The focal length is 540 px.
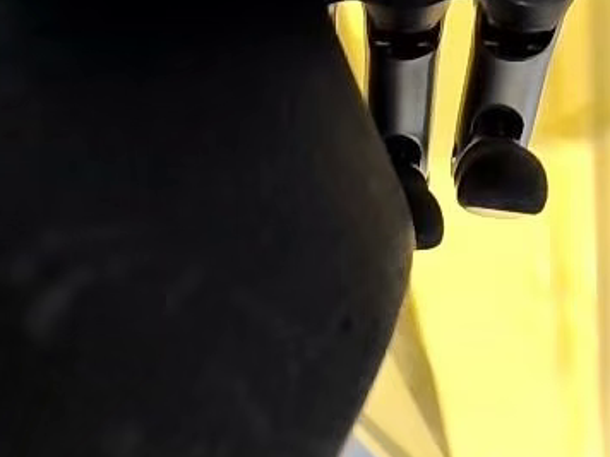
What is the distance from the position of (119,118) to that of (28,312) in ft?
0.06

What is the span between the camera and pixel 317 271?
2.34 inches

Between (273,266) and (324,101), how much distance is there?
2.0 cm

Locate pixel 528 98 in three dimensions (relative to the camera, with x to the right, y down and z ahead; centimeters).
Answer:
(5.3, -3.1, 12.4)

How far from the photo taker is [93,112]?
0.159ft

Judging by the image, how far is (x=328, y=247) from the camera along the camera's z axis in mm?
61

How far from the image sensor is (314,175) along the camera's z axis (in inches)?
2.35

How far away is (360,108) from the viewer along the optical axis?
0.07 metres

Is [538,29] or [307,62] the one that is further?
[538,29]

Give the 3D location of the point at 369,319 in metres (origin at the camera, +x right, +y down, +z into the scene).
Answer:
(0.008, 0.011, 0.066)

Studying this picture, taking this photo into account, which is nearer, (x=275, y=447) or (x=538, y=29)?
(x=275, y=447)

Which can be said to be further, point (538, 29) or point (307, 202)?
point (538, 29)

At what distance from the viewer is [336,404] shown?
0.207ft

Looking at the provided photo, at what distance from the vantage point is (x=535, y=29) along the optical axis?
11.0 cm

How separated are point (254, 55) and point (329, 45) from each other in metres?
0.01

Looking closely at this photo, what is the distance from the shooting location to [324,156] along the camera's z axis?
61 mm

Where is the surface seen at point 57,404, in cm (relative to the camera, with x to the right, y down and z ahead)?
(-2.0, 1.5, 4.6)

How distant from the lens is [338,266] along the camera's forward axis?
0.06 m

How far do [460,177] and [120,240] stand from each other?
0.10 meters

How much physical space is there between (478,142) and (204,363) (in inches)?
3.76

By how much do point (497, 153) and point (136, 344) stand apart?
96mm
